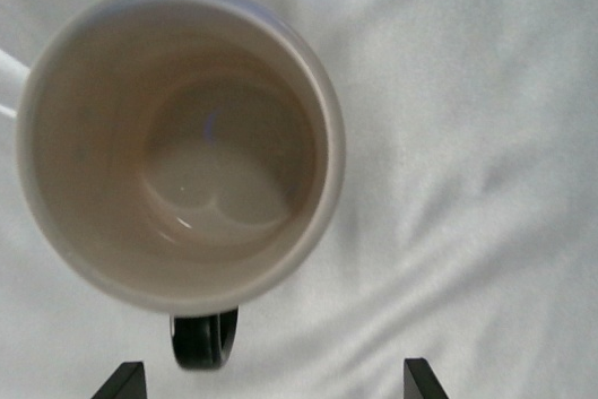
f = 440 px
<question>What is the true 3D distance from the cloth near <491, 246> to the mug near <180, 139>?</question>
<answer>150 mm</answer>
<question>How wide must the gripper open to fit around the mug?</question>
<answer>133 mm</answer>
